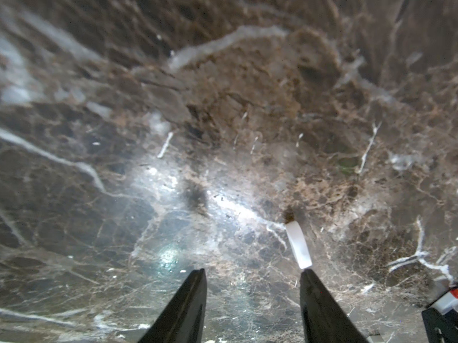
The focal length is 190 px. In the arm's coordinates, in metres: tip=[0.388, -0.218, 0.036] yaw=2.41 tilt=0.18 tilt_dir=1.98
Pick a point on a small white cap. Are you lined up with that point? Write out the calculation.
Small white cap: pixel (296, 237)
Spot straight below the gripper: (244, 241)
Offset right in the image ≈ 0.026 m
Offset up in the image ≈ 0.013 m
Image right, in the arm's axes = (cos(yaw), sin(yaw)) = (cos(2.41), sin(2.41)) = (-0.744, 0.668)
Image up, in the arm's axes = (-sin(yaw), cos(yaw)) = (-0.668, -0.744)
Move = offset right × image right + offset up × image up = 0.026 × (-0.744, 0.668) + 0.013 × (-0.668, -0.744) = (-0.028, 0.008) m
Goal = tip + move = (0.388, -0.218) + (-0.028, 0.008) = (0.360, -0.210) m
Distance to move = √((-0.028)² + 0.008²) = 0.029 m
Lined up (within 0.02 m)? 0.029 ≥ 0.02, so no
